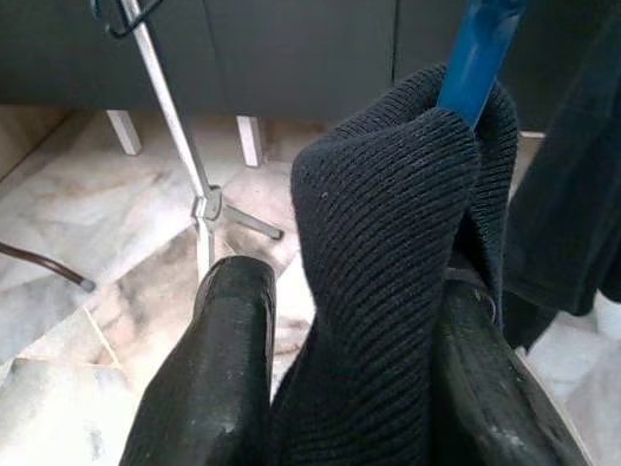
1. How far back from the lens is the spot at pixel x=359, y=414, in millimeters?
Depth: 60 millimeters.
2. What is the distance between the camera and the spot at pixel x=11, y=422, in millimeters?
It's about 839 millimeters away.
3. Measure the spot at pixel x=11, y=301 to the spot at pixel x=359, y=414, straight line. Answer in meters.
Just about 1.194 meters.
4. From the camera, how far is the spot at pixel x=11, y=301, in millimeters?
Looks like 1036 millimeters.
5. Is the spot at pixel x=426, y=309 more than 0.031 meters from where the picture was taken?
yes
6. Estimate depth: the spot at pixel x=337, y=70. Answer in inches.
Around 36.8 inches.
